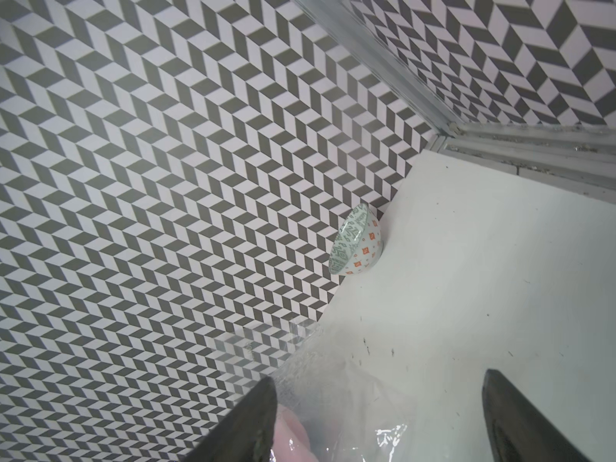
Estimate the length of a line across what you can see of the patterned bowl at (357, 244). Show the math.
True size ≈ 10.1 cm
Edges: (348, 274), (369, 210)
Size in pixels = √((369 − 348)² + (274 − 210)²) = 67 px
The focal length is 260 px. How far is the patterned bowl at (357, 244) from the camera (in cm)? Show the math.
Depth = focal length × true size ÷ size in pixels = 260 × 10.1 ÷ 67 = 39.2 cm
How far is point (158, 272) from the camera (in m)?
0.467
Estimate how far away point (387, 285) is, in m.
0.354
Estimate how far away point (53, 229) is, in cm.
41.3
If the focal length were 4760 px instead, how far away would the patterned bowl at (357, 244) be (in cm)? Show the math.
Depth = focal length × true size ÷ size in pixels = 4760 × 10.1 ÷ 67 = 717.6 cm
